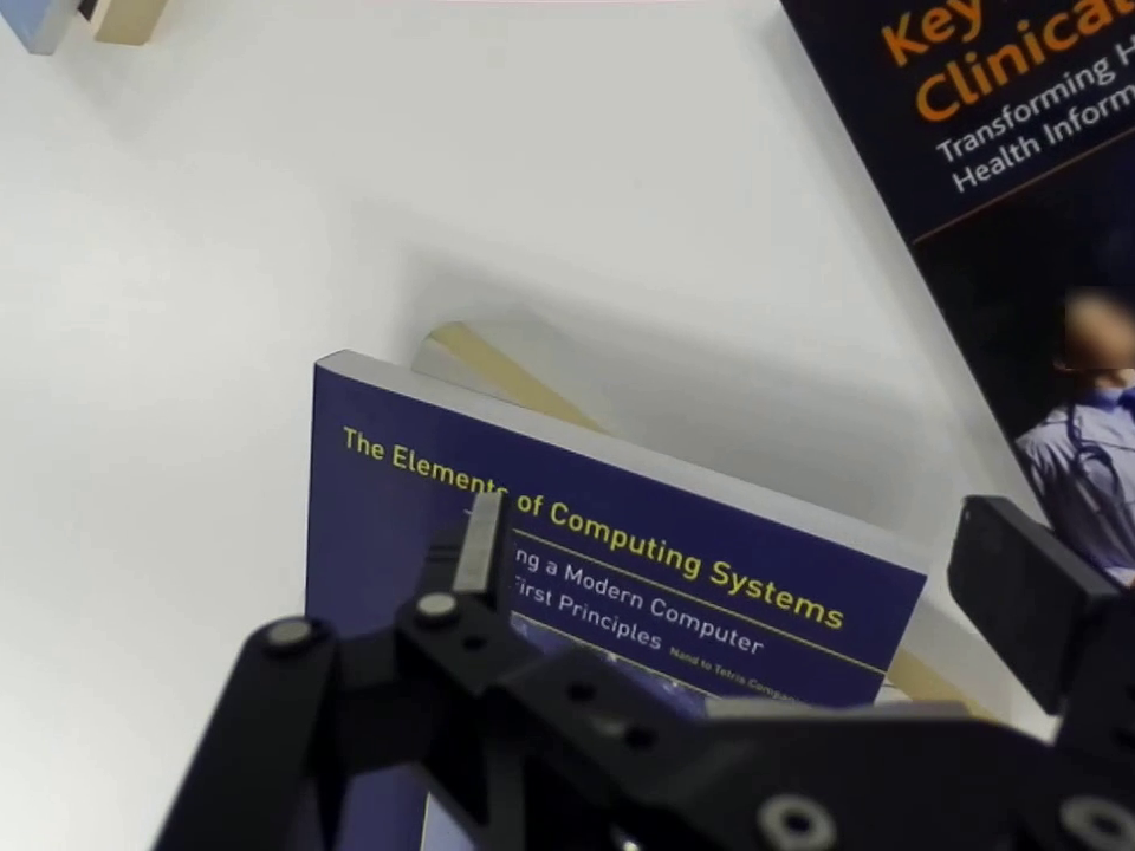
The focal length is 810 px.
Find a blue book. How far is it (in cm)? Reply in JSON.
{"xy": [731, 589], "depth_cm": 24.1}
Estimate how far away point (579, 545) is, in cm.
25.7
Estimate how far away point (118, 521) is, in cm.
41.3
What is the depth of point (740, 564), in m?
0.237
